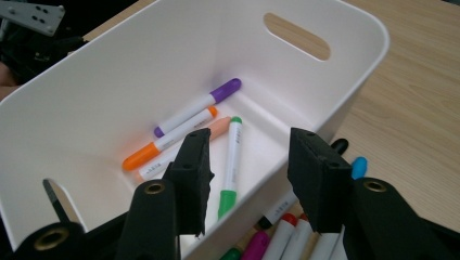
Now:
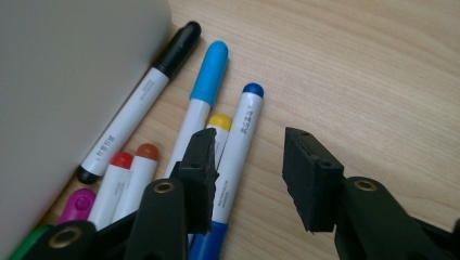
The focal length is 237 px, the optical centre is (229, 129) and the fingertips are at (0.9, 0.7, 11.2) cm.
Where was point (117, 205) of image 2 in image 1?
[285, 249]
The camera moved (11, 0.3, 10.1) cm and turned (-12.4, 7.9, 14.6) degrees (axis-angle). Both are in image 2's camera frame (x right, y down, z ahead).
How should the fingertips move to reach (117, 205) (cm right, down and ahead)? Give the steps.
In image 1: (285, 249)
Lens distortion: small
Corrected for the turn = (285, 249) rotated by (12.4, -7.9, -14.6) degrees = (268, 176)
Parallax in x = 268 - 117 = 151 px
Pixels from centre = 268 - 229 = 39 px
Depth = (focal length * move right - pixels from centre * move ahead) / parallax = (237 * 11 - 39 * 10.1) / 151 = (2607 - 393.9) / 151 = 2213.1 / 151 = 14.7 cm
Right of the camera = (x - centre x) * depth / focal length = (117 - 229) * 14.7 / 237 = -6.9 cm
Down from the camera = (y - centre y) * depth / focal length = (205 - 129) * 14.7 / 237 = 4.7 cm
From the fingertips = (right, down, depth) - fingertips = (-6.9, 4.7, 14.7) - (0.9, 0.7, 11.2) = (-7.8, 4.0, 3.5) cm
Between the fingers? no
